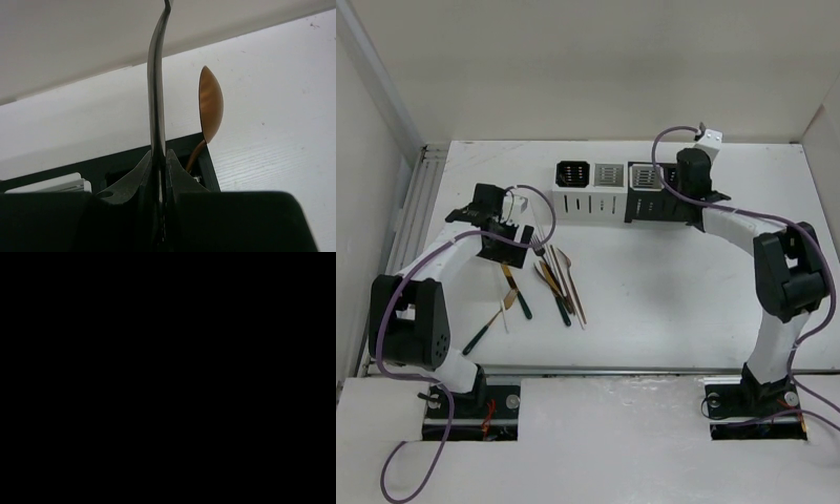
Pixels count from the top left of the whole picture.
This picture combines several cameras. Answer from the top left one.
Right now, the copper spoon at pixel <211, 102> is 5.2 centimetres from the gripper tips.
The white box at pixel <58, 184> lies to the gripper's left.
